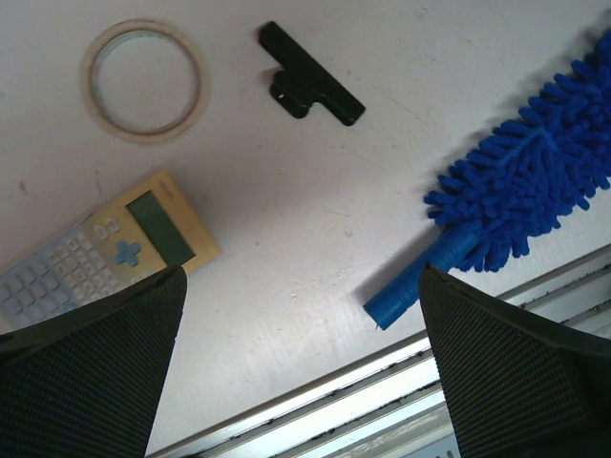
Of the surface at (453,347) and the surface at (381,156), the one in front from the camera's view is the surface at (453,347).
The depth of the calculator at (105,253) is 10.9in.
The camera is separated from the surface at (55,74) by 11.1in.
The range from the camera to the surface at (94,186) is 11.4in.
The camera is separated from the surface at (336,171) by 11.9in.
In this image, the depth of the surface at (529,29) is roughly 12.1in.
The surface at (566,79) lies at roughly 11.3in from the camera.
